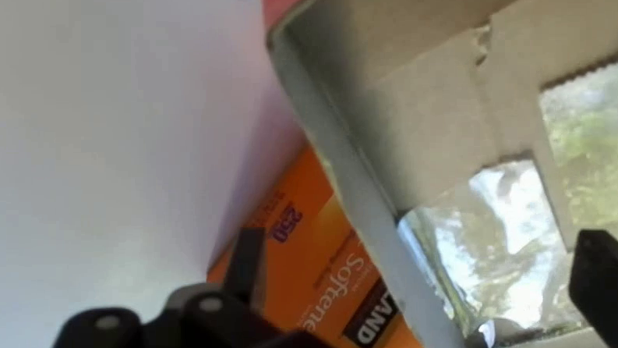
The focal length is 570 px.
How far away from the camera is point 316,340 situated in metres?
0.096

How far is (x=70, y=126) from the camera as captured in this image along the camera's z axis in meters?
0.263

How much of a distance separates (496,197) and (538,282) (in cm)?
4.8

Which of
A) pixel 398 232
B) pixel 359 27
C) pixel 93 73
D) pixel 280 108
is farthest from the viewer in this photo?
pixel 280 108

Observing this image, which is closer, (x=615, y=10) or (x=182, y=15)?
(x=615, y=10)

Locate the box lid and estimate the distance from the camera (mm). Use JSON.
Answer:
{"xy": [515, 128], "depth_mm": 165}

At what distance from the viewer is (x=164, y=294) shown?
1.048 feet

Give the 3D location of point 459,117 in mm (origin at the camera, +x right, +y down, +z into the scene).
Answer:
(43, -16, 162)

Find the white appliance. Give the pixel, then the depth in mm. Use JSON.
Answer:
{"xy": [41, 112], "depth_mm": 254}

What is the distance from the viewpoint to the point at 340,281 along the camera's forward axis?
0.892ft

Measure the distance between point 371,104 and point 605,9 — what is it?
0.062 metres

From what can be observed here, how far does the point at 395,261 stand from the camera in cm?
17.1

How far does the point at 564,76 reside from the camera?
155 mm

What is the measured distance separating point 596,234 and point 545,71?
0.045m

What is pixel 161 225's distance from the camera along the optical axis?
1.005 feet

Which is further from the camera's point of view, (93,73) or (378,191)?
(93,73)

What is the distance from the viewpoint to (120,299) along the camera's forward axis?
0.304 meters

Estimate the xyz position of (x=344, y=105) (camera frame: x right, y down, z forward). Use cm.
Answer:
(1.0, -1.9, 15.6)

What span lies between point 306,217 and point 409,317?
0.142 m
